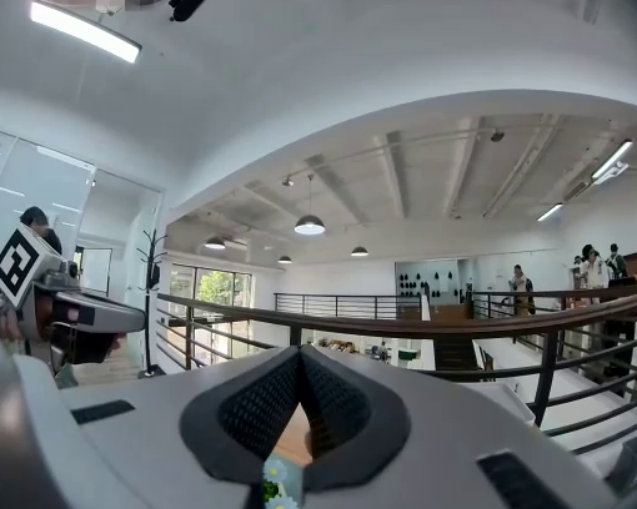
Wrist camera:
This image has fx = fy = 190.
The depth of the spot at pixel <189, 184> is 2.1m.
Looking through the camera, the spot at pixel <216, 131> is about 2.0m away.
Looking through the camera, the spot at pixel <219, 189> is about 1.8m away.
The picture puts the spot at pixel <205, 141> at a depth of 2.1m.
